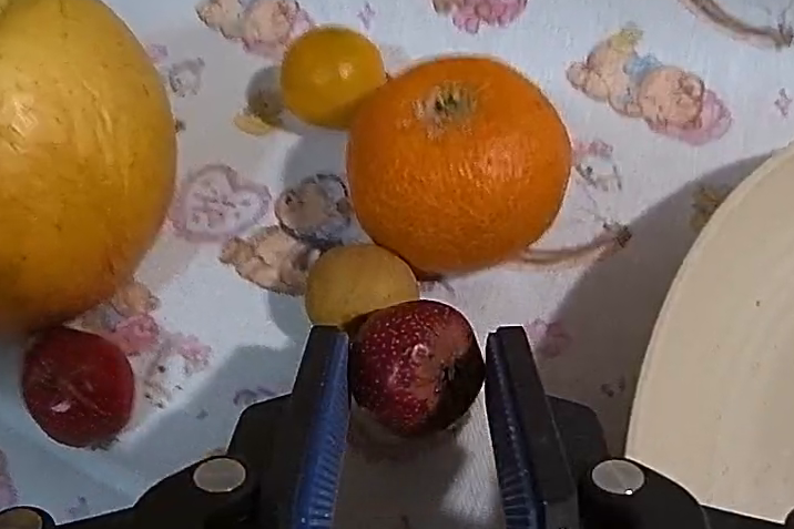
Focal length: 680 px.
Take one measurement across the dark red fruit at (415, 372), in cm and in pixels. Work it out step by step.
Real span ≈ 2.6 cm
Edges: (396, 305), (434, 435)
Span in the image = √((434 - 396)² + (435 - 305)²) = 135 px
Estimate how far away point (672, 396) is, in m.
0.112
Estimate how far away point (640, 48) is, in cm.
19.3
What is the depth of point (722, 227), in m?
0.128
